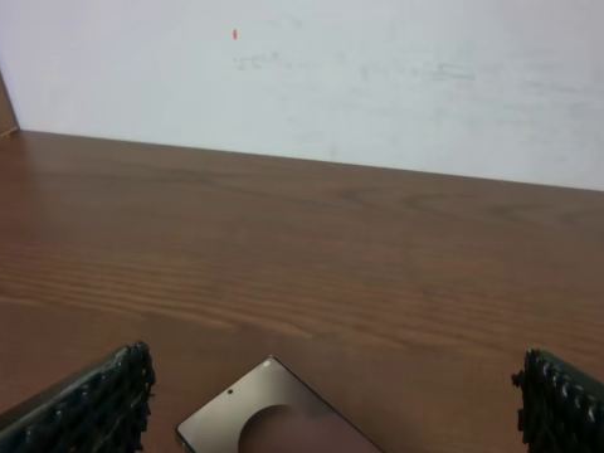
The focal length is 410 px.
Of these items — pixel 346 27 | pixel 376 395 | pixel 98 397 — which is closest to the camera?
pixel 98 397

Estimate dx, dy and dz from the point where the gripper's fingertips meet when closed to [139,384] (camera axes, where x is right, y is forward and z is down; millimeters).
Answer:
(-44, -3, 0)

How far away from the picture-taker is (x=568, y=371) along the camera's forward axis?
73 millimetres

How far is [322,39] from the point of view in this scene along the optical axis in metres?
0.532

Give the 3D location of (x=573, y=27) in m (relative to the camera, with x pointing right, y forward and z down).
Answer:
(0.339, 0.475, -0.251)

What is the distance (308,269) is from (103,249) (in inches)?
7.81

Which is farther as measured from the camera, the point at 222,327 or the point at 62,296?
the point at 62,296

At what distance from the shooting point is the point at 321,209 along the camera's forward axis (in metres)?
0.496

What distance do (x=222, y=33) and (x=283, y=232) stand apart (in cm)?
29.1

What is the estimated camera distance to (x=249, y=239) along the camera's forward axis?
17.13 inches

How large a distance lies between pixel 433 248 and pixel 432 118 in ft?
0.727

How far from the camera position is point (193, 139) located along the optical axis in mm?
632

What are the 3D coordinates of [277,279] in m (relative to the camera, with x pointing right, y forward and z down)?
(-0.021, 0.381, 0.049)

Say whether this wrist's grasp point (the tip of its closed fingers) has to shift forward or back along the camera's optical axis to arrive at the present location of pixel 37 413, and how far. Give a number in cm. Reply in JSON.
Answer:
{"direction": "back", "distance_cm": 2.5}

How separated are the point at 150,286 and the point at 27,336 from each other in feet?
0.297

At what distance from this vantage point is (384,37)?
517 mm

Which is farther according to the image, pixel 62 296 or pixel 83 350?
pixel 62 296

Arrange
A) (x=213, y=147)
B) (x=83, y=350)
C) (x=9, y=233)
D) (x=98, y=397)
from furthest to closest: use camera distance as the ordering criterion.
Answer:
(x=213, y=147) > (x=9, y=233) > (x=83, y=350) > (x=98, y=397)

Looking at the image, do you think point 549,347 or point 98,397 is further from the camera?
point 549,347

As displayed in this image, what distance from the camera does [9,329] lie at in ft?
1.067

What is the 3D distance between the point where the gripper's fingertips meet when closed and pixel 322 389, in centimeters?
20.1

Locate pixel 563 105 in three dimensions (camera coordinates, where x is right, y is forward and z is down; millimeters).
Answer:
(356, 521, -166)

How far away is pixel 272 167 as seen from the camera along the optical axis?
0.591 metres

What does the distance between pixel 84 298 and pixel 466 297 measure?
0.329m

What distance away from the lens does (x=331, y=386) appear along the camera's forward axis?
282 mm

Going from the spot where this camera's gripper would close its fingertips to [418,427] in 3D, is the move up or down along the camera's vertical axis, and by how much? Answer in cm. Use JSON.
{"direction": "down", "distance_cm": 9.6}

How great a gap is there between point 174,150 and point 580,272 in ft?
1.836
